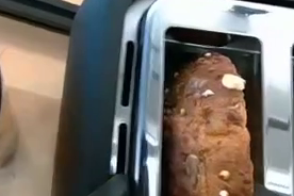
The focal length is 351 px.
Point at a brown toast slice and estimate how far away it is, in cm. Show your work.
Position in the image: (208, 173)
Endpoints: (168, 167), (253, 167)
Size in the image = 253 − 168 = 85 px
True size ≈ 2.3 cm
Depth = focal length × true size / size in the image = 351 × 2.3 / 85 = 9.5 cm
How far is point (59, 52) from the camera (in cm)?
27.9
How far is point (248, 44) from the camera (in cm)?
11.5
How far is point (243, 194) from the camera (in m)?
0.091
